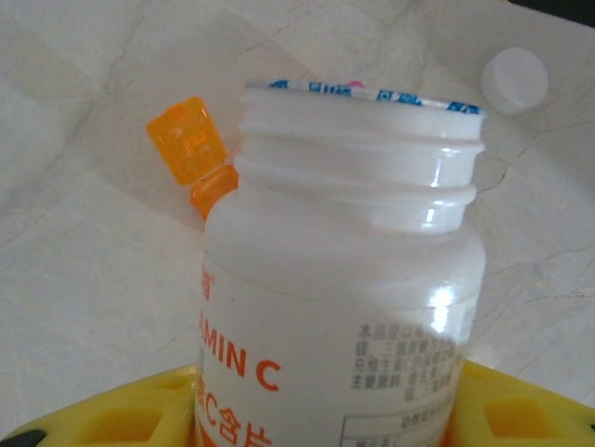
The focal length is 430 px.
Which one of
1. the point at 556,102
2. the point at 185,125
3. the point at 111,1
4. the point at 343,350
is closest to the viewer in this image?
the point at 343,350

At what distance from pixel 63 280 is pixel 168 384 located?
0.16 metres

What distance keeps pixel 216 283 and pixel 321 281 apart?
0.059 feet

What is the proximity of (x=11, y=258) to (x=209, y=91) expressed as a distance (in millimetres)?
133

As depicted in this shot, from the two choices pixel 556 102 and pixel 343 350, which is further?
pixel 556 102

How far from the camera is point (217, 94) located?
0.24 meters

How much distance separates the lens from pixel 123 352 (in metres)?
0.21

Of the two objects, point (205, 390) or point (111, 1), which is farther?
point (111, 1)

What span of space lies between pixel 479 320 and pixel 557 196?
102 mm

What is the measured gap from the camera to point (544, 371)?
255mm

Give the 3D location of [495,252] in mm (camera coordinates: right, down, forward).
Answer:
(124, 18, 262)

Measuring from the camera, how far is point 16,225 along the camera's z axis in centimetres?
21.3

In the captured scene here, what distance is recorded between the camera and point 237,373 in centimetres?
6.3

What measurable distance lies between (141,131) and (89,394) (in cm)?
13.5

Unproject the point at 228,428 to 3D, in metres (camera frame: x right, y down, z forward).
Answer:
(-0.011, 0.031, 0.065)

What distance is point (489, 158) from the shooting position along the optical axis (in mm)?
271

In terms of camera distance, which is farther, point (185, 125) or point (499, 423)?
point (185, 125)

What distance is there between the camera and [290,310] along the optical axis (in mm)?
57

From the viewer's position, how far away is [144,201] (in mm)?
227

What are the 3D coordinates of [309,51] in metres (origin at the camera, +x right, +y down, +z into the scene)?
(0.007, -0.105, 0.259)

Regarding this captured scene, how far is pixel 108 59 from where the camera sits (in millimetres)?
235

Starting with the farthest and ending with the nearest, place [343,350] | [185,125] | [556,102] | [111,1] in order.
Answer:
[556,102] → [111,1] → [185,125] → [343,350]

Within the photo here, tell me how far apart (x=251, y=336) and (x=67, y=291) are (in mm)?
187
